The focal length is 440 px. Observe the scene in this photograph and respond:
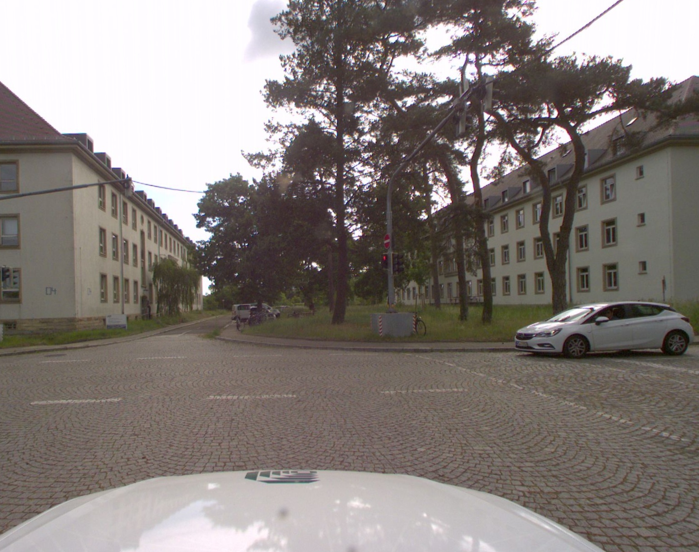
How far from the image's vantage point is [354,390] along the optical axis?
7850 mm

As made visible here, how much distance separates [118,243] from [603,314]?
112ft

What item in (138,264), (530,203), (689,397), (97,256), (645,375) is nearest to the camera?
(689,397)

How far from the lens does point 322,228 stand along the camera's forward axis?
24252mm

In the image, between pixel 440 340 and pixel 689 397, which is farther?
pixel 440 340

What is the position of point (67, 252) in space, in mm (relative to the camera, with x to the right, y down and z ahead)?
(-18043, -1560, 25515)

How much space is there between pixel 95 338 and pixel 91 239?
9.41 m

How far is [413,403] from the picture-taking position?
6.89 metres

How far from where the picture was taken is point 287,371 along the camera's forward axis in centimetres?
991

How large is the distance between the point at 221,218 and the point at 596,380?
36.3 metres

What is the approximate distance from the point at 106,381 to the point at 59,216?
2263 cm

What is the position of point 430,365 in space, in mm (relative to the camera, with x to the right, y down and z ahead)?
(1812, 2110, 10822)

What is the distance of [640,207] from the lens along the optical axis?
3704cm

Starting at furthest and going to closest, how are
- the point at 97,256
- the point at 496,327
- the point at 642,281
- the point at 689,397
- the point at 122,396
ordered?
the point at 642,281 > the point at 97,256 > the point at 496,327 > the point at 689,397 > the point at 122,396

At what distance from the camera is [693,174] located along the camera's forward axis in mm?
34811

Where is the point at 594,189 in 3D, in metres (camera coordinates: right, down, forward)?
(19.75, -6.92, 41.40)

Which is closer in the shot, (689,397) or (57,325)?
(689,397)

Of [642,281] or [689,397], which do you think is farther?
[642,281]

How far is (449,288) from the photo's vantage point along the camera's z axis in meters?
68.6

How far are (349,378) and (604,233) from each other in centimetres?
3751

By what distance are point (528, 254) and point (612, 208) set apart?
440 inches

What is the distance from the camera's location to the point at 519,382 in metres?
8.67

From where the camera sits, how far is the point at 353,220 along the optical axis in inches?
979
